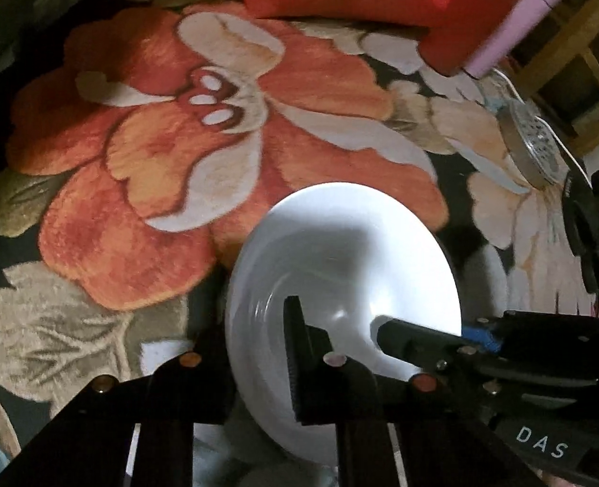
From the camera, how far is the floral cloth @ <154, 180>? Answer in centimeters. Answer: roughly 16.9 cm
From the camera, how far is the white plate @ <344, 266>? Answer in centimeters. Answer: roughly 15.3 cm
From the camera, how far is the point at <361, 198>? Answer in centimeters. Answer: roughly 12.6 cm
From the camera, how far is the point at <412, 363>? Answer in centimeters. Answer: roughly 12.0 cm
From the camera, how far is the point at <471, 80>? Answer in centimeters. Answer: roughly 33.8 cm
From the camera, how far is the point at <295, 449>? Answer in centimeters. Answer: roughly 9.5 cm
